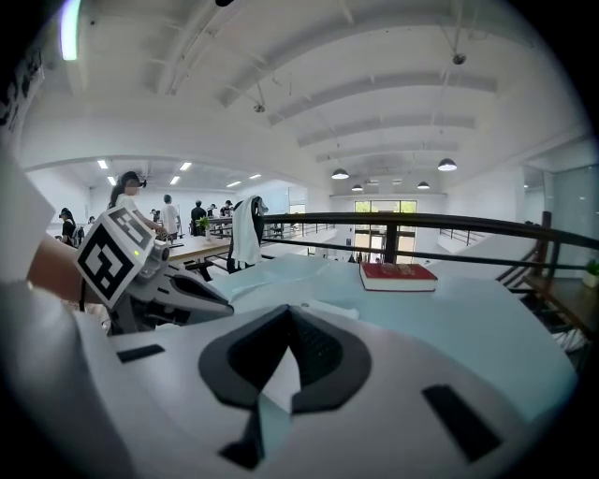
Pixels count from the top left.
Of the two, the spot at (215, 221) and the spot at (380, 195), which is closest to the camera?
spot at (215, 221)

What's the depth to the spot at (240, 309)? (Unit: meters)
0.37

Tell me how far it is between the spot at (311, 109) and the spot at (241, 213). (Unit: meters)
3.58

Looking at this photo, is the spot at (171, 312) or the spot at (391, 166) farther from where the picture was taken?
spot at (391, 166)

